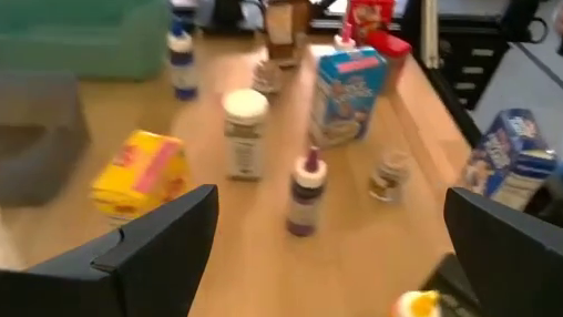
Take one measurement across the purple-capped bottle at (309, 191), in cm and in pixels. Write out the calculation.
Physical size ≈ 3.1 cm
Endpoints: (290, 188), (322, 194)
Apparent size = √((322 - 290)² + (194 - 188)²) = 33 px
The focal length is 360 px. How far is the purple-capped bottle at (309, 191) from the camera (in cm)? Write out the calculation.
Distance = focal length × physical size / apparent size = 360 × 3.1 / 33 = 33.8 cm
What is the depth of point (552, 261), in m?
0.066
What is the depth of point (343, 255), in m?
0.382
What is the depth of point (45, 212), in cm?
38.3
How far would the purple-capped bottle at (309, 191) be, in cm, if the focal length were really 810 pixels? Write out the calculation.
Distance = focal length × physical size / apparent size = 810 × 3.1 / 33 = 76.1 cm
